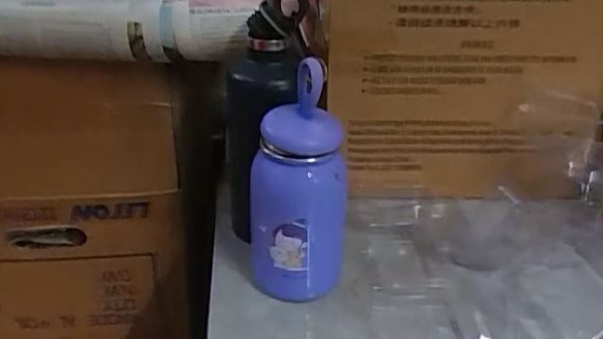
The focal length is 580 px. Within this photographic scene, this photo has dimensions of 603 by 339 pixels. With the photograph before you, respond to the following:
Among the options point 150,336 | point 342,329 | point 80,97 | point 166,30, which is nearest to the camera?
point 342,329

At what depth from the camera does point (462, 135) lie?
1.983 feet

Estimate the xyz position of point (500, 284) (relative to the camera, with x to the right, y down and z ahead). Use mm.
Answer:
(171, 99, 501)

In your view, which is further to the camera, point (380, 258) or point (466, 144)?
point (466, 144)

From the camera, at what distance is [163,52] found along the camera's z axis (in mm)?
520

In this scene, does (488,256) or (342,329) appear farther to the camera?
(488,256)

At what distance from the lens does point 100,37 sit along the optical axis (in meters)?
0.516

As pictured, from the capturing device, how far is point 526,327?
1.509ft

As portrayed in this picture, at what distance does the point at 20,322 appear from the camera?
2.418ft

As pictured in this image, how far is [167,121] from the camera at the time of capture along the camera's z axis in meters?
0.627

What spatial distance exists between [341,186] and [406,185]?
0.620 ft

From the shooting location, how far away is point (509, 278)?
1.653 ft

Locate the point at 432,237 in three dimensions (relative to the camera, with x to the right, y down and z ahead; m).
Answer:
(0.127, 0.065, 0.564)

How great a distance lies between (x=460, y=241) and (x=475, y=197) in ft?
0.265

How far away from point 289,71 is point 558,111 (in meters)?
0.284

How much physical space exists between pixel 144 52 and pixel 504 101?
0.350 metres

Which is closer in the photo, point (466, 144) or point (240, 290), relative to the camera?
point (240, 290)

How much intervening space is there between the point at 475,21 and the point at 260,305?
32.5cm

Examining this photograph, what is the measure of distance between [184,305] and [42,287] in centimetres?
17.3

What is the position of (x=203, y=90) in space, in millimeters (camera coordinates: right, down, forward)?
(-114, -91, 678)

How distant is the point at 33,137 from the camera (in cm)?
60.0

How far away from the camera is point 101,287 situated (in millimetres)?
718

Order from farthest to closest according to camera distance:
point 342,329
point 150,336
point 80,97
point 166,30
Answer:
point 150,336, point 80,97, point 166,30, point 342,329
